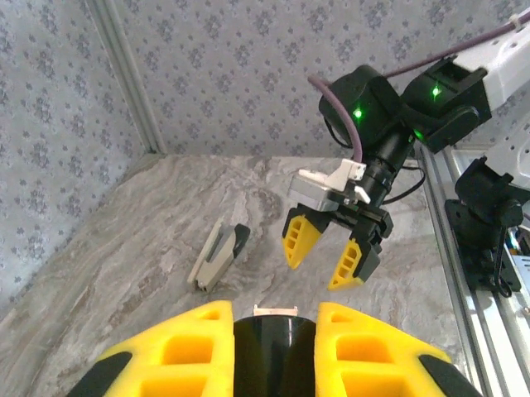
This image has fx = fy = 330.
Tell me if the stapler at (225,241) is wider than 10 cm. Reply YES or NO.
NO
